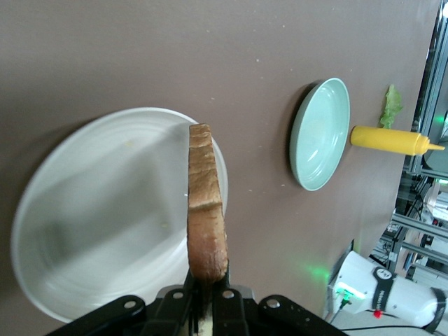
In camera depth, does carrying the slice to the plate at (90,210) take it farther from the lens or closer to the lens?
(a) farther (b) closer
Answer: (a)
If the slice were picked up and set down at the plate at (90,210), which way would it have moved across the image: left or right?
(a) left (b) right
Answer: (a)
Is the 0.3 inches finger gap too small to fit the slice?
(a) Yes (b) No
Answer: (a)
